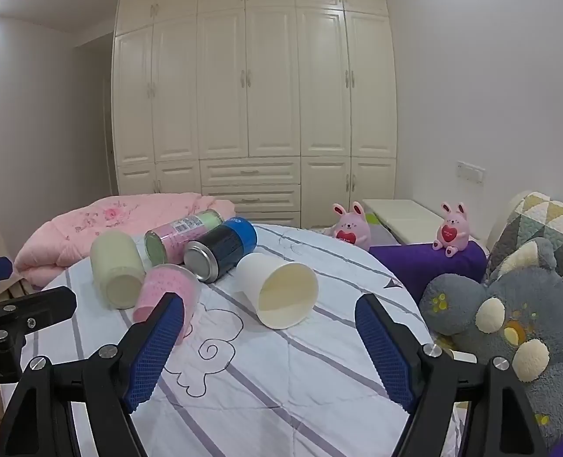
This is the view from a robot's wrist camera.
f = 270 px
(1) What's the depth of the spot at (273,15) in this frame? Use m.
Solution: around 1.60 metres
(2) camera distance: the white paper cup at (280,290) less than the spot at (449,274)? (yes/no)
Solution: yes
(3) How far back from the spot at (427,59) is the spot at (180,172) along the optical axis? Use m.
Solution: around 0.77 metres
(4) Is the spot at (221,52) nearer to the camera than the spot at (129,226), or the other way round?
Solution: the spot at (129,226)
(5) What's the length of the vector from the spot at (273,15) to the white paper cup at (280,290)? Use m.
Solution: around 2.16 metres
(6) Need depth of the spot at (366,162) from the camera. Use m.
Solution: around 2.02 metres
